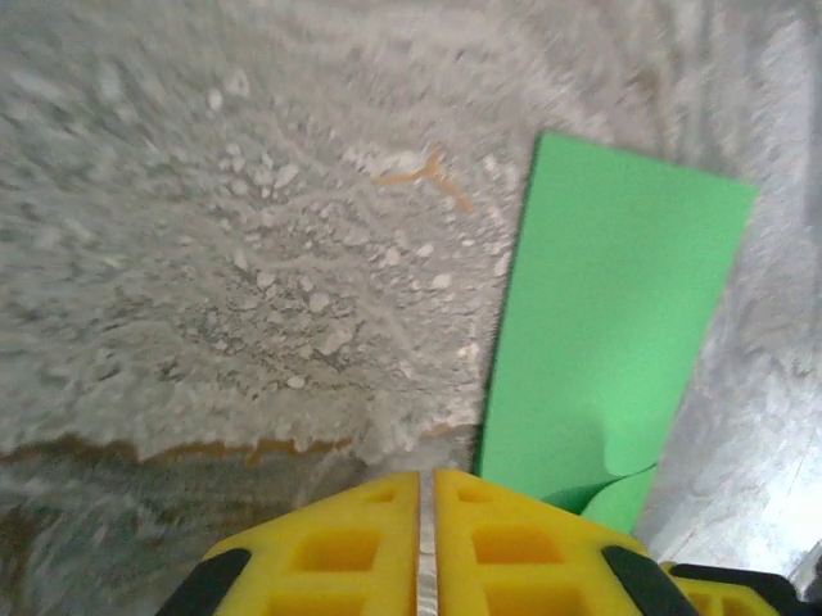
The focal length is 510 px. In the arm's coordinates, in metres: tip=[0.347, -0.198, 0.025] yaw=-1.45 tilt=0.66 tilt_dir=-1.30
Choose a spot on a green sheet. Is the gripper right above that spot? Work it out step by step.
Green sheet: pixel (629, 236)
Where the gripper would land: (393, 470)
Offset right in the picture ~ 0.071 m
Offset up in the picture ~ 0.038 m
Picture right, in the arm's axes = (cos(yaw), sin(yaw)) = (cos(-1.45), sin(-1.45)) = (0.121, -0.993)
Picture up, in the arm's axes = (-sin(yaw), cos(yaw)) = (0.993, 0.121)
Move = offset right * picture right + offset up * picture up = 0.071 * (0.121, -0.993) + 0.038 * (0.993, 0.121) = (0.046, -0.066) m
Goal = tip + move = (0.347, -0.198) + (0.046, -0.066) = (0.393, -0.264) m
Distance to move = sqrt(0.046**2 + (-0.066)**2) = 0.080 m
Lined up (within 0.02 m)? 0.080 >= 0.02, so no
